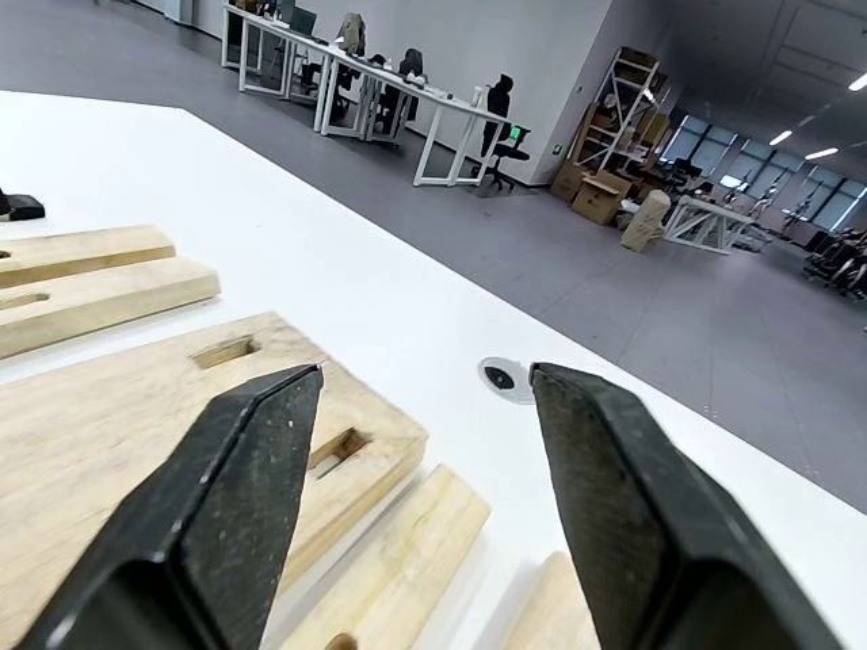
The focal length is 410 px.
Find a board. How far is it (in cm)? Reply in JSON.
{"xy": [381, 603], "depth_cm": 15.7}
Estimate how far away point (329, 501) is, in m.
0.18
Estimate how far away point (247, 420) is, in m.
0.07
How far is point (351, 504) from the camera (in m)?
0.18
